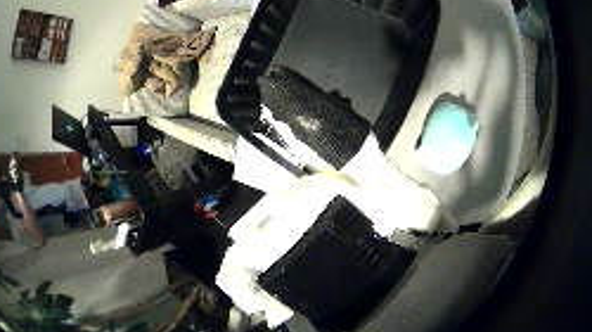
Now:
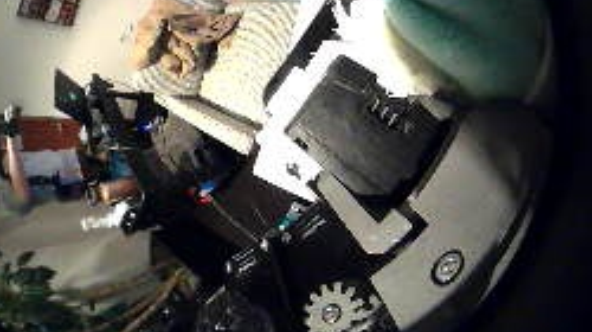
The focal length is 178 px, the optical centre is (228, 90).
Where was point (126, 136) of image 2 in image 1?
[123, 160]
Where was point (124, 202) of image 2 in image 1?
[125, 223]
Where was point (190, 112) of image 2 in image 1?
[184, 131]
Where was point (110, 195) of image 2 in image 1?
[111, 217]
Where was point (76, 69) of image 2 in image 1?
[72, 103]
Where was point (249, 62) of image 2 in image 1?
hidden
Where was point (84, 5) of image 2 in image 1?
[73, 42]
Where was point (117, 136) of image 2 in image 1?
[114, 161]
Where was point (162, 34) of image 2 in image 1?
[143, 59]
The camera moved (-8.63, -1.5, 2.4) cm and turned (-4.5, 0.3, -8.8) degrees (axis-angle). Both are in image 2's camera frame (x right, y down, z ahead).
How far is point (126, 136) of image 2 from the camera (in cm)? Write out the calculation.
Same point in image 1: (123, 160)
Lens distortion: too large to triangulate
Depth by eye ≈ 81.6 cm
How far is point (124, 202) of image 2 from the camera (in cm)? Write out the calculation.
Same point in image 1: (125, 223)
Lens distortion: too large to triangulate
Depth by eye ≈ 57.6 cm
